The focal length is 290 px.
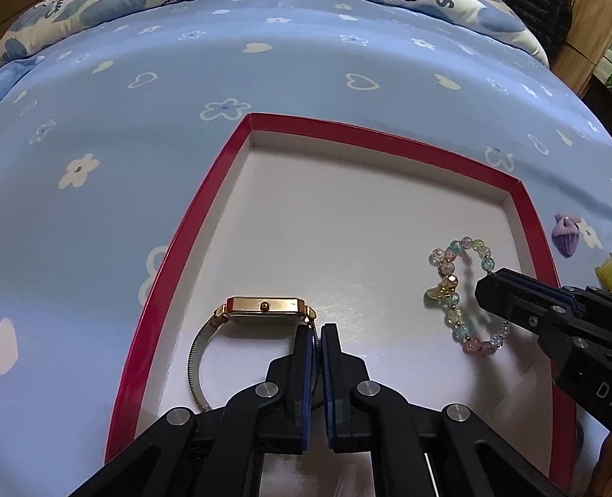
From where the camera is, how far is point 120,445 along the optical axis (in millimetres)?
75

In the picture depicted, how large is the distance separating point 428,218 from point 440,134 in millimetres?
109

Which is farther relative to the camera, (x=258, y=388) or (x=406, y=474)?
(x=258, y=388)

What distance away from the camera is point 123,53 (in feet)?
1.008

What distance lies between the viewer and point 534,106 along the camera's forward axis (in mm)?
337

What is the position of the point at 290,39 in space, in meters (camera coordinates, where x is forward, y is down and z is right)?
(0.316, -0.284, -0.024)

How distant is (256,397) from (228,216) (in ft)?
0.371

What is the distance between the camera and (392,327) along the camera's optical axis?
0.442 ft

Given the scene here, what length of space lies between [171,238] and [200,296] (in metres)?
0.043

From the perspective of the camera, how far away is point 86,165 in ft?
0.600

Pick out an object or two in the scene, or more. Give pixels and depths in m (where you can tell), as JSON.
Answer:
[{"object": "shallow red-rimmed tray", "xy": [179, 257], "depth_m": 0.125}, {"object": "pastel bead bracelet", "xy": [460, 295]}, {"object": "gold watch", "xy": [263, 305], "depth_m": 0.113}]

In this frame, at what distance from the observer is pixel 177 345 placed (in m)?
0.120

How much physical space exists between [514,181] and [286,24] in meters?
0.405

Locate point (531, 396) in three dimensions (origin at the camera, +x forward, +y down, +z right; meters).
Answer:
(0.113, 0.086, 0.133)

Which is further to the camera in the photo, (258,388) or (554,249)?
(554,249)

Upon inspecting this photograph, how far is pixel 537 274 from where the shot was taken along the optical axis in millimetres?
144

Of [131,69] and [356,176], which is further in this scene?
[131,69]

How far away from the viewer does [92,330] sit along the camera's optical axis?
0.119m
